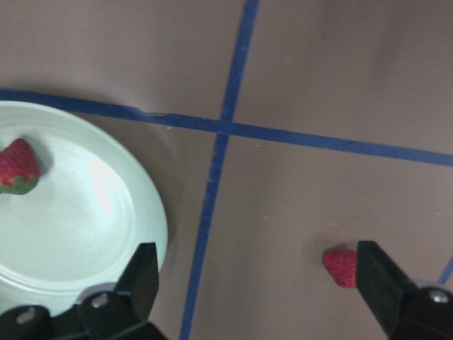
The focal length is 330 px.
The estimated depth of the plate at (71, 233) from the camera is 10.0 in.
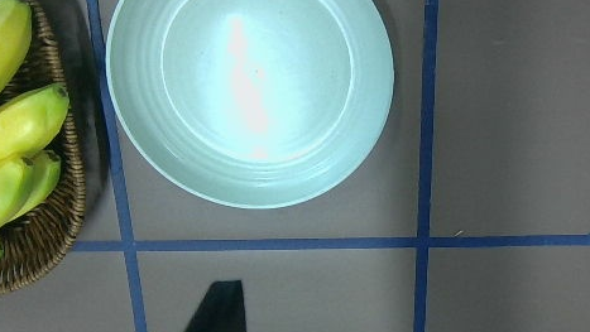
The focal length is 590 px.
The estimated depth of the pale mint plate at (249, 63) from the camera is 16.7 in.
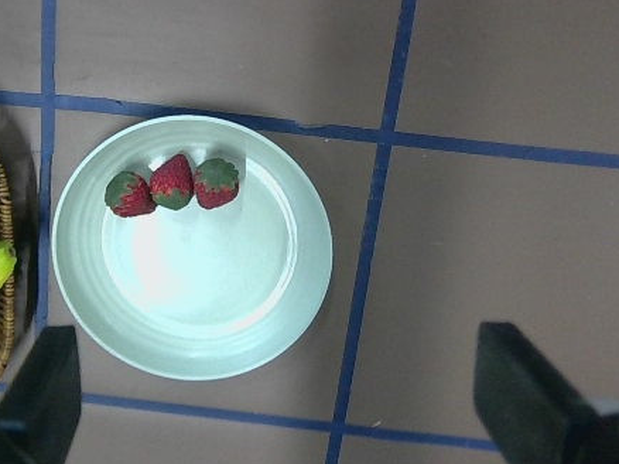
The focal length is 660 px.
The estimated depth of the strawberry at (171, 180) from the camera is 17.4 in.
